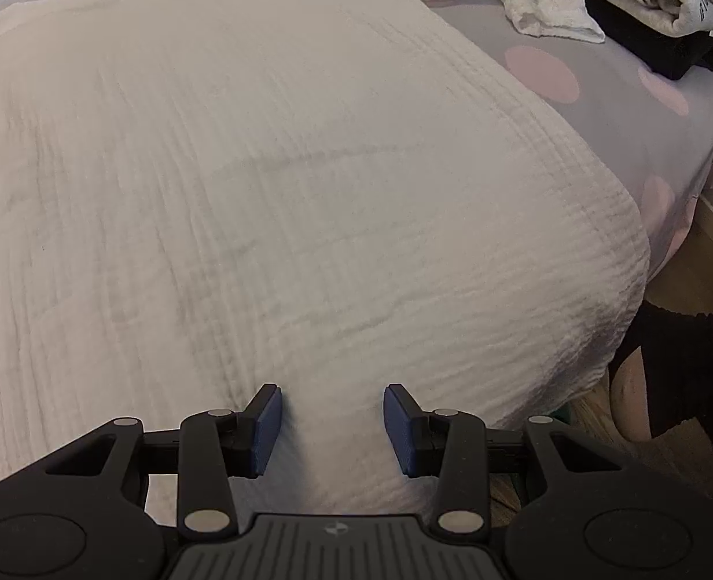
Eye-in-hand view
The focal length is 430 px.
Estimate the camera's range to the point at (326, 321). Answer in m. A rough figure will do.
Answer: around 0.17m
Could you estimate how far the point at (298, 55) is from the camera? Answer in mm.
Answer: around 251mm
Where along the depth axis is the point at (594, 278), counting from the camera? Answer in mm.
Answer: around 190mm
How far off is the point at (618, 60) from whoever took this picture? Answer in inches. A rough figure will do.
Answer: around 13in
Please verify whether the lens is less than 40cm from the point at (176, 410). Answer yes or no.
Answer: yes
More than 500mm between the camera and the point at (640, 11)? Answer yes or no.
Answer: no
